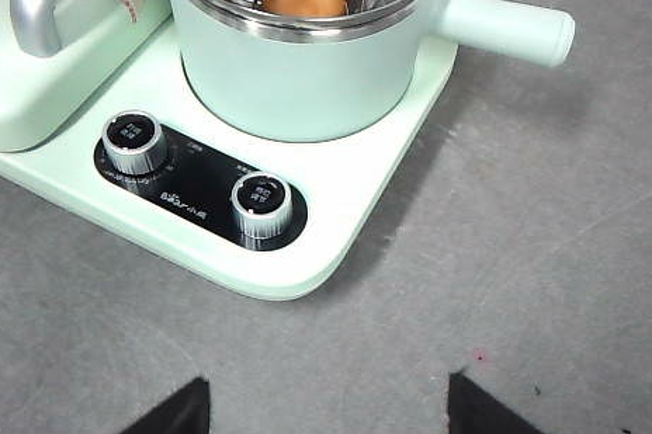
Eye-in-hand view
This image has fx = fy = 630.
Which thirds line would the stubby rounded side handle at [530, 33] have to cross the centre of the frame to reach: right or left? left
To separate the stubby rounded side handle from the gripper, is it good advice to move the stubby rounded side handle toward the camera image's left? no
